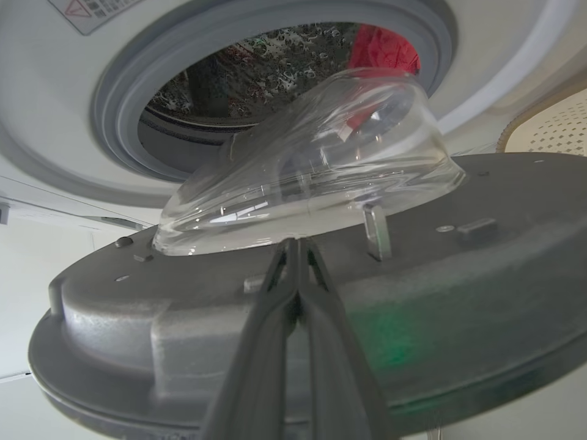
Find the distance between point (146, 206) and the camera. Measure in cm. I'd say 37.4 cm.
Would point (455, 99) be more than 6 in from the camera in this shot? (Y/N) Y.
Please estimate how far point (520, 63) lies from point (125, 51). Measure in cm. My estimate is 26.0 cm.
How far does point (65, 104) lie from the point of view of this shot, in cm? About 17.1 cm.
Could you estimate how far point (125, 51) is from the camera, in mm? Maybe 149 mm.
